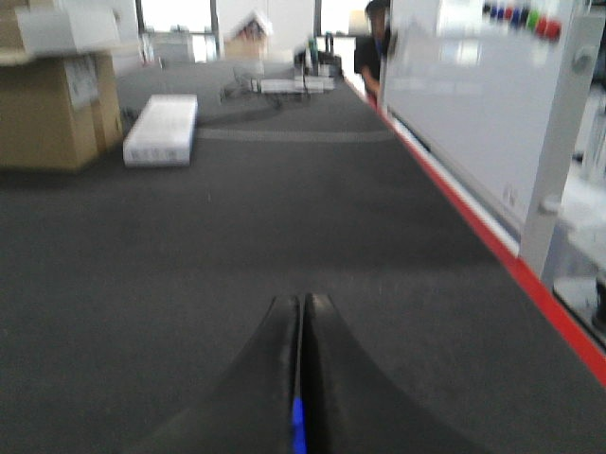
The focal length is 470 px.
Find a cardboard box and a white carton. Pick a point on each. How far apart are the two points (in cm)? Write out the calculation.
Cardboard box: pixel (47, 134), depth ≈ 96.0 cm
White carton: pixel (161, 137), depth ≈ 109.4 cm
Difference across the image ≈ 18.9 cm
Depth difference = 109.4 − 96.0 = 13.4 cm
Straight-line distance = √(difference across the image² + depth difference²) = √(18.9² + 13.4²) = 23.2 cm
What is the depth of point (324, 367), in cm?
8.7
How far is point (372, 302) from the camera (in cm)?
57.7
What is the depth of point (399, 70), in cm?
153.7
